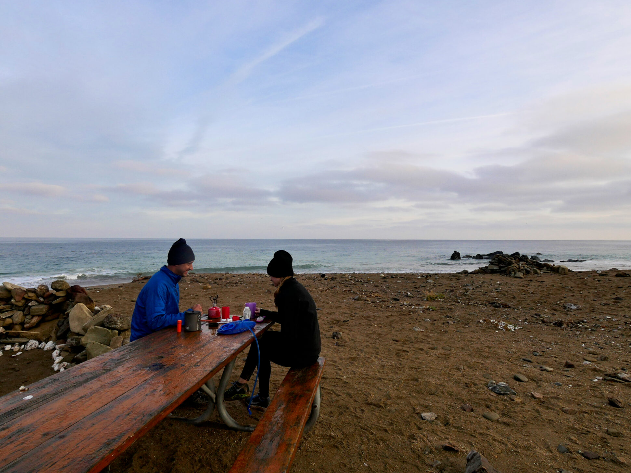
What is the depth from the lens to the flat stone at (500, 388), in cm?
497.7
